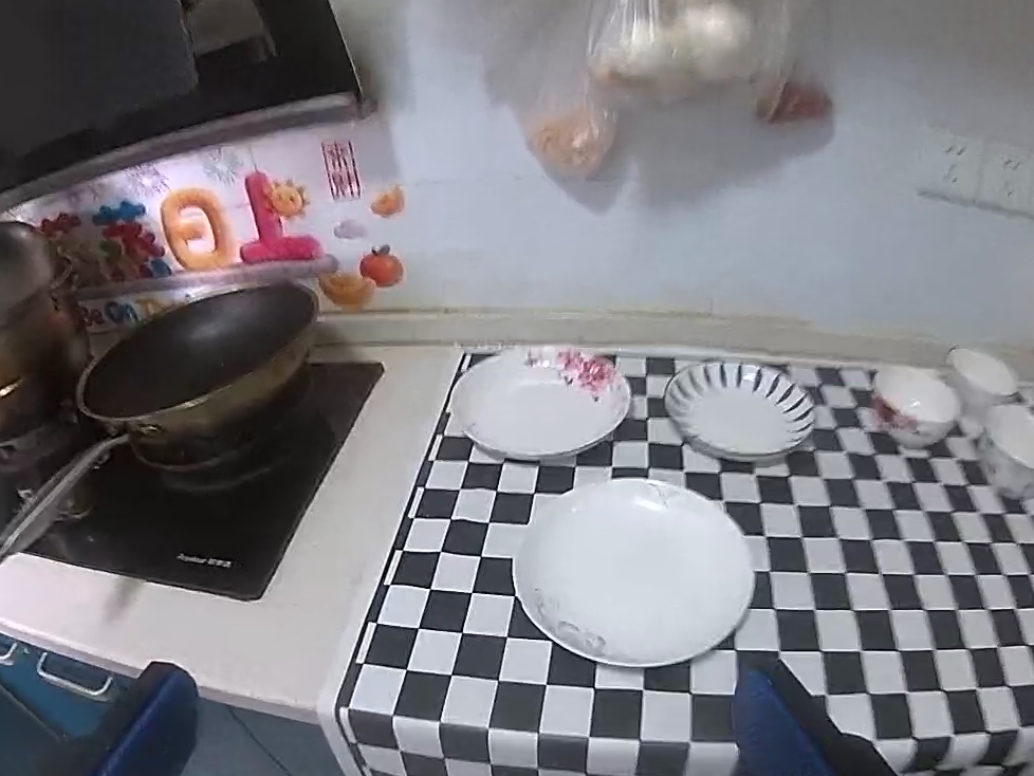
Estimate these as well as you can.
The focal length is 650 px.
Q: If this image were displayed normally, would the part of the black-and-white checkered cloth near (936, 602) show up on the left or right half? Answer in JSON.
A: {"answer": "right"}
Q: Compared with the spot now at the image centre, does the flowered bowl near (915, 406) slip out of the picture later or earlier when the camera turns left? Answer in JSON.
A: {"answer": "earlier"}
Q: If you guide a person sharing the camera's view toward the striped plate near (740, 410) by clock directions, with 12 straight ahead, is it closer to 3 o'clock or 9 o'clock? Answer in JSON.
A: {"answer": "3 o'clock"}
